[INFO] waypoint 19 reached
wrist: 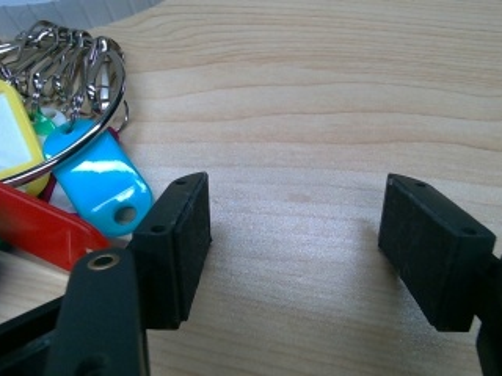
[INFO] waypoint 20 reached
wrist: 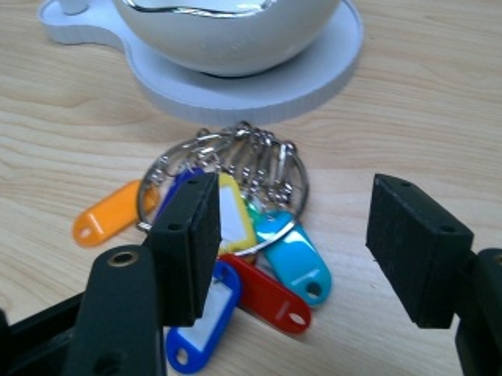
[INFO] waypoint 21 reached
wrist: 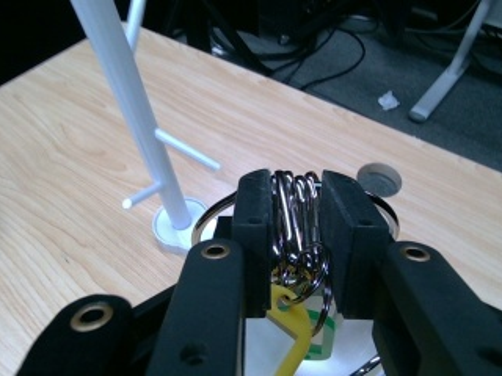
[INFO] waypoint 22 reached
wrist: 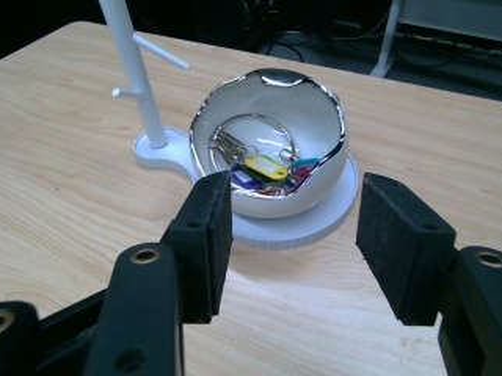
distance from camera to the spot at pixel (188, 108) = 18 in
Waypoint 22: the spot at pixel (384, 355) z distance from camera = 10 in
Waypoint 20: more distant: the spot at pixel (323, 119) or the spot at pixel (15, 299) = the spot at pixel (323, 119)
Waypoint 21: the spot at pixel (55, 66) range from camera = 22 in
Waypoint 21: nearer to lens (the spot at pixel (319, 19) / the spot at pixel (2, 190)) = the spot at pixel (2, 190)
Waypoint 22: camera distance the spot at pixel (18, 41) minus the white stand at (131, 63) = 24 in
